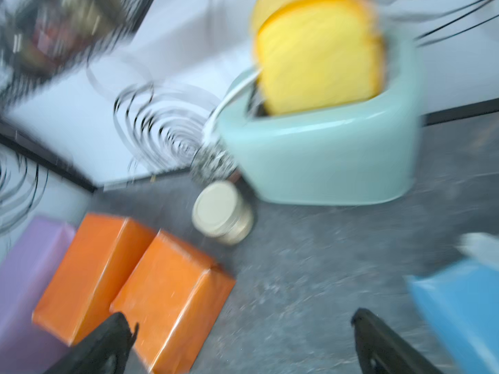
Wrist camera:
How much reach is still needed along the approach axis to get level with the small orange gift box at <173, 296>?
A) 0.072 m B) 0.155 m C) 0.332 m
B

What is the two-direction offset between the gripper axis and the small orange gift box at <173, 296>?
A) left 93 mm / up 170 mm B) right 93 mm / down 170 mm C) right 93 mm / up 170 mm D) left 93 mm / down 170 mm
D

